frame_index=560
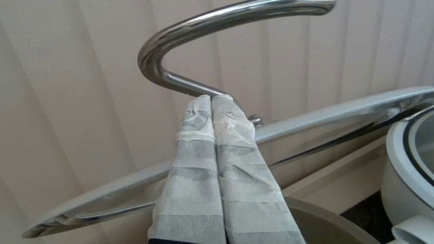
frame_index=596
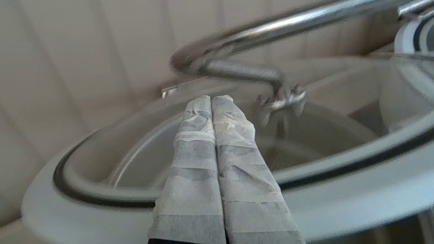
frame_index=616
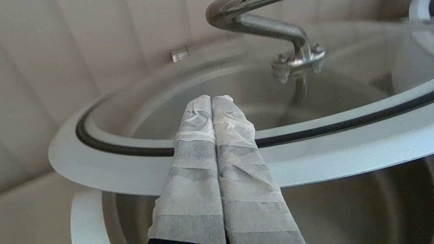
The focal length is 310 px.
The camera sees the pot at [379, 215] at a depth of 34.9cm.
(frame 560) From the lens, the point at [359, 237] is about 36.6cm away.
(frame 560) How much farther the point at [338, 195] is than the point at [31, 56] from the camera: 24.5cm.
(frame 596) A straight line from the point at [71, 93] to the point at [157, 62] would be 11.4cm long.
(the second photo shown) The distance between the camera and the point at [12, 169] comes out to 38.2cm.
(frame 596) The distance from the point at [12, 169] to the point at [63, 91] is 13.4cm.
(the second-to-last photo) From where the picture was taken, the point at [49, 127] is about 37.3cm away.
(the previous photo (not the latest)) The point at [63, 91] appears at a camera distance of 35.4cm.
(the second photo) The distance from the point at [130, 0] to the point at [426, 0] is 43.5cm.
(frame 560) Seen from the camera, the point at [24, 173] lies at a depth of 33.1cm.
